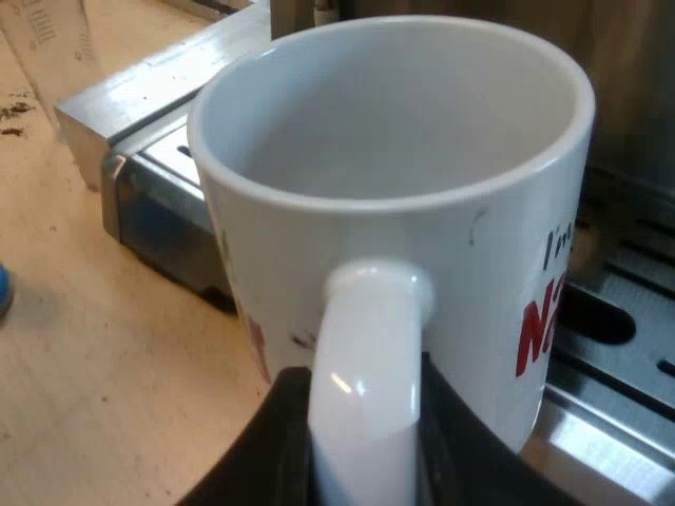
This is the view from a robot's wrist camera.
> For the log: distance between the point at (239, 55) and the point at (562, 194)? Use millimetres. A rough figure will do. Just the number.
300
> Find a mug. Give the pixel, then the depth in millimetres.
(390, 158), 181 millimeters
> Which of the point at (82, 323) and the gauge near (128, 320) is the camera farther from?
gauge not found
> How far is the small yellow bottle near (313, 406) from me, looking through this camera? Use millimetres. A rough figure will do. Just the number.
not in view
